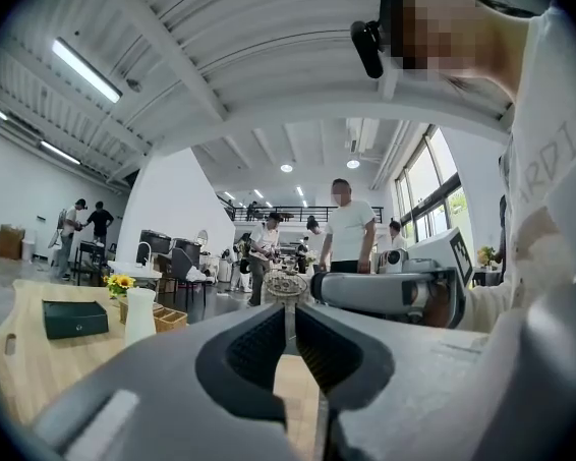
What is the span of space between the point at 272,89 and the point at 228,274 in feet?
16.401

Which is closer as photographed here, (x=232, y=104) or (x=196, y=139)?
(x=232, y=104)

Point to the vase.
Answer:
(141,315)

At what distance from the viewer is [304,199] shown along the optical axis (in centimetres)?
707.0

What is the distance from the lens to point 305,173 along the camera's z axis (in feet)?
21.605

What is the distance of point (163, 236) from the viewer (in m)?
2.411

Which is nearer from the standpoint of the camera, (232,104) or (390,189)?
(232,104)

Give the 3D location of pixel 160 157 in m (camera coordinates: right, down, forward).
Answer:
(-2.296, -1.307, 2.124)

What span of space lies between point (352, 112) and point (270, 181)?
5.738m

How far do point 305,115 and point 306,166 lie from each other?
17.958 ft

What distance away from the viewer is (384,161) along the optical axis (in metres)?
4.934

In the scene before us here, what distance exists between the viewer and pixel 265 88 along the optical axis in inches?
52.04

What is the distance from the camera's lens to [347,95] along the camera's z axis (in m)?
1.211

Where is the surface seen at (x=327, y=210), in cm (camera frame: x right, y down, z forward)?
(178.0, -92.5, 679.7)

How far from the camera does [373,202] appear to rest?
6.295m

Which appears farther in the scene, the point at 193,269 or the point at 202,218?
the point at 202,218

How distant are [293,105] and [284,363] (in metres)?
2.027

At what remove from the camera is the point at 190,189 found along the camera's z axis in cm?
348.8
